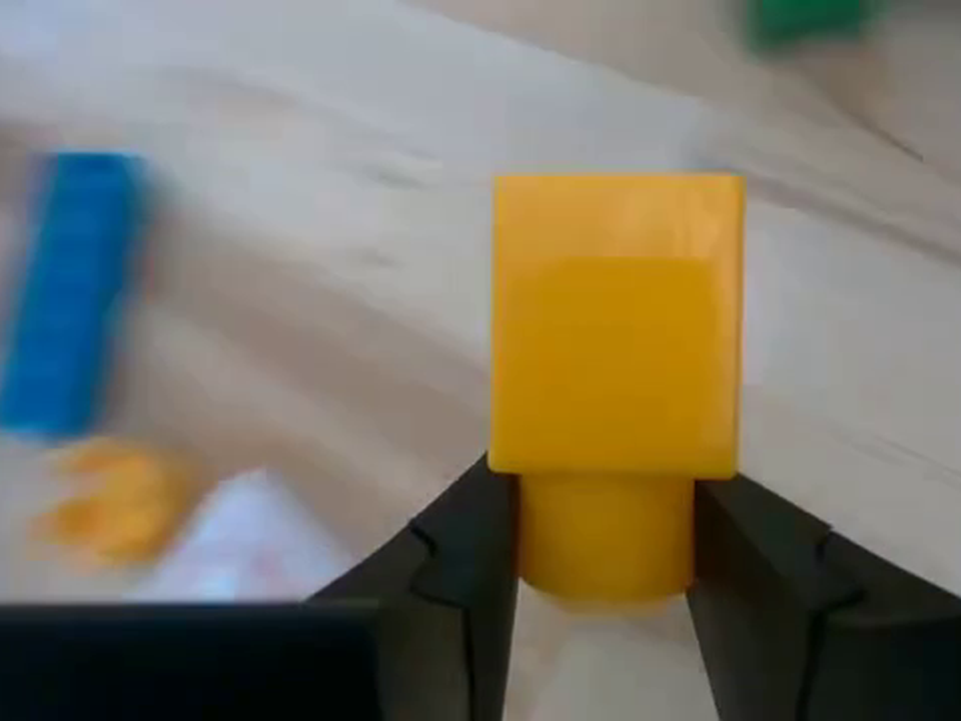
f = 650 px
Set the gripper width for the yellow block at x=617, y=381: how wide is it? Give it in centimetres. about 3.2 centimetres
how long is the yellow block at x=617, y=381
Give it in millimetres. about 56 millimetres
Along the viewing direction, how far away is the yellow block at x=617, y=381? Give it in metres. about 0.083 metres
